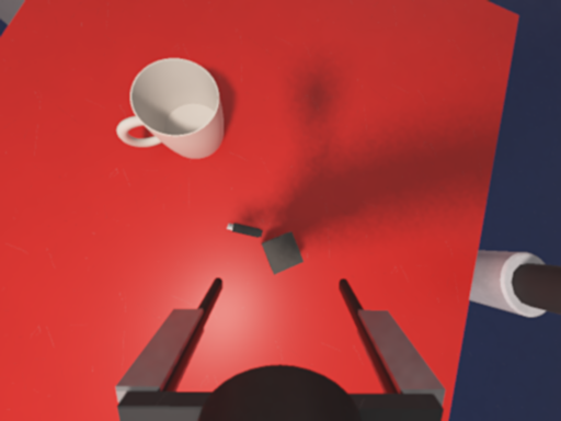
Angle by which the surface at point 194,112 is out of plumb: 90 degrees
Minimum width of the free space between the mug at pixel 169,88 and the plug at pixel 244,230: 96 millimetres
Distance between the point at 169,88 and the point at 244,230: 200 millimetres
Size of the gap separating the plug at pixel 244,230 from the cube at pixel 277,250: 7 millimetres
